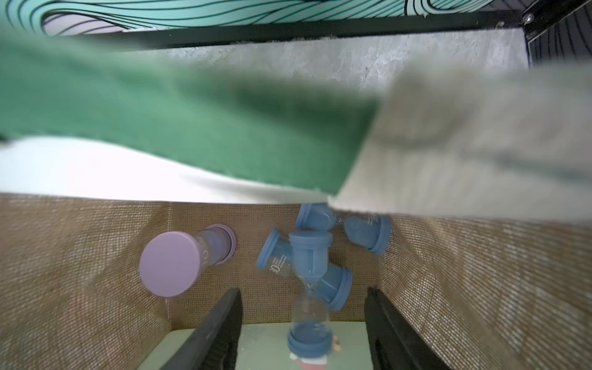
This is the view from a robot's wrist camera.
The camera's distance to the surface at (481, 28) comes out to 11.8 inches.
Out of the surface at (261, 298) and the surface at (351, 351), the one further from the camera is the surface at (261, 298).
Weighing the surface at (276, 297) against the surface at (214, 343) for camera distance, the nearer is the surface at (214, 343).
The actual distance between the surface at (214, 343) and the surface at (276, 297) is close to 7.4 inches.
